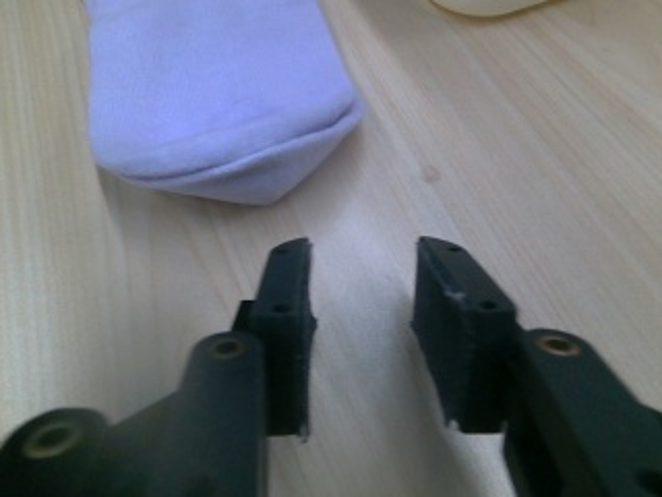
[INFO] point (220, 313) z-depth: 4.7 inches
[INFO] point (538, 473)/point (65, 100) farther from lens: point (65, 100)
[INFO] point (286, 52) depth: 5.8 inches
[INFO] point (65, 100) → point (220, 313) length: 4.0 inches
